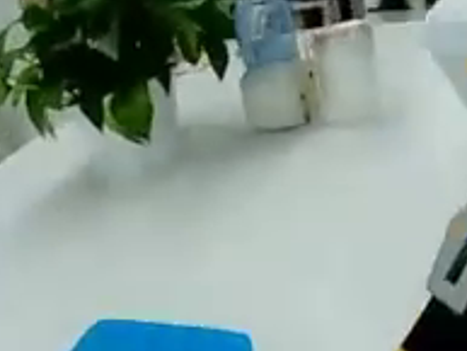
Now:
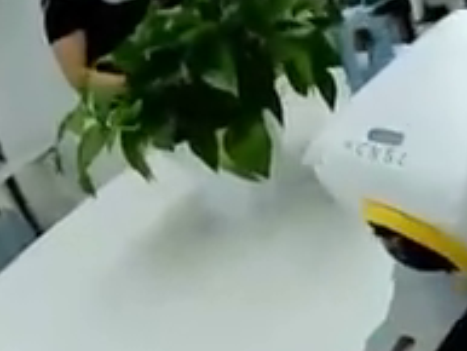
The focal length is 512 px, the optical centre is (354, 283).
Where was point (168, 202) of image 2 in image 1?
[67, 159]
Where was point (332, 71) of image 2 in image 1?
[227, 43]
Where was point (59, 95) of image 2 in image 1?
hidden
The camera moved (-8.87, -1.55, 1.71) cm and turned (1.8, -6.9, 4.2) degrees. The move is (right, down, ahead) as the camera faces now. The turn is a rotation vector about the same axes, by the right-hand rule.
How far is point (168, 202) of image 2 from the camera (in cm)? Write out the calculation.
Match in image 1: (67, 159)
Lens distortion: too large to triangulate
Depth ≈ 81.6 cm
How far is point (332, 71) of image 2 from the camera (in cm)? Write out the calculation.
Match in image 1: (227, 43)
Lens distortion: too large to triangulate
Depth ≈ 62.3 cm
